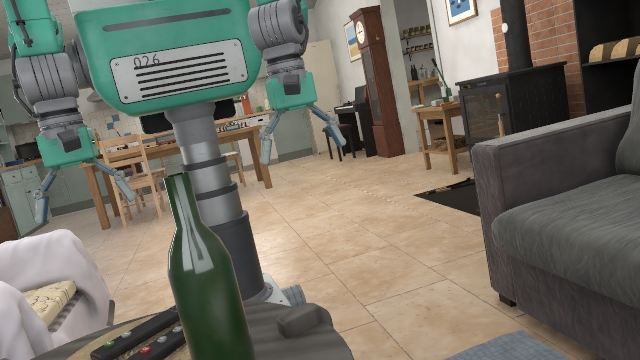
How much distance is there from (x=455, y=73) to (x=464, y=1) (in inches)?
26.79

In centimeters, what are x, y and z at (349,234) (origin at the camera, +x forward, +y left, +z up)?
(300.2, -19.3, -35.6)

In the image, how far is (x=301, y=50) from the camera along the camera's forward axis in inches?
29.28

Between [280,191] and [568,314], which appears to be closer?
[568,314]

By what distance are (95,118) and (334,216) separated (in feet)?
18.39

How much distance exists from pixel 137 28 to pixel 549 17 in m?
2.96

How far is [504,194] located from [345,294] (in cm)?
89.6

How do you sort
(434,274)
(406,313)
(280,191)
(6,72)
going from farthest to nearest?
(6,72) > (280,191) > (434,274) > (406,313)

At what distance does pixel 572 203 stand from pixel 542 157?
210mm

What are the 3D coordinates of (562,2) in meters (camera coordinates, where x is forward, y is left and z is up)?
(2.971, -1.569, 1.149)

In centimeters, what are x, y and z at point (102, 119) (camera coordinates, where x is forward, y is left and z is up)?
(750.7, 355.7, 98.9)

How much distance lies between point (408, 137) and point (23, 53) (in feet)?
17.64

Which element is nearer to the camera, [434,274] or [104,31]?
[104,31]

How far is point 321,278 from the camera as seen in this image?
7.738ft

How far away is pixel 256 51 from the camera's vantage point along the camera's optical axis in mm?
1126

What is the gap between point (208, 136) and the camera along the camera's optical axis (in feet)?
3.80

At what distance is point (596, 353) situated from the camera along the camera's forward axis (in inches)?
50.06

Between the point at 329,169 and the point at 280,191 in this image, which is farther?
the point at 329,169

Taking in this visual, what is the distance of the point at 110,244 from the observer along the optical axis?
167.27 inches

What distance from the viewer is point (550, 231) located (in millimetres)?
1275

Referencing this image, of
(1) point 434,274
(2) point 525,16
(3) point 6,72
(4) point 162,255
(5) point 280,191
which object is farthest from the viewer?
(3) point 6,72

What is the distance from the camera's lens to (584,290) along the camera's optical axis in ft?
4.12

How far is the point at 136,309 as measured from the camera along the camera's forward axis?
8.121 ft
